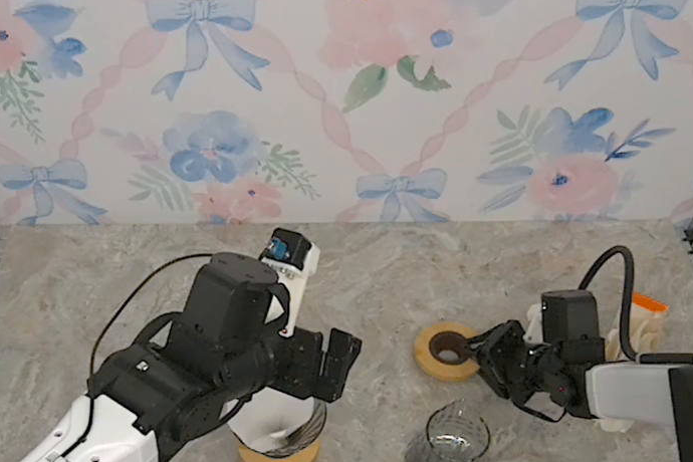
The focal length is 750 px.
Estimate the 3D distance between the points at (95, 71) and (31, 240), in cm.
32.3
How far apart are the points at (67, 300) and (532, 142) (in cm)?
74.6
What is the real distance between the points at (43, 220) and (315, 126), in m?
0.483
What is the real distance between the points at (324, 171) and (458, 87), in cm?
23.8
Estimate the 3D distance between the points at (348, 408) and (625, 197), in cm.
60.2
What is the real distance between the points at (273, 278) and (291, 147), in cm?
59.5
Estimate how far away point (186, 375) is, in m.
0.566
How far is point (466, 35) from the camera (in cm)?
101.0
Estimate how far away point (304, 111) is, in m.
1.098
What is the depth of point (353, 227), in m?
1.244
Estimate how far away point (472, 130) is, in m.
1.118
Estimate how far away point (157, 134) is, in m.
1.121
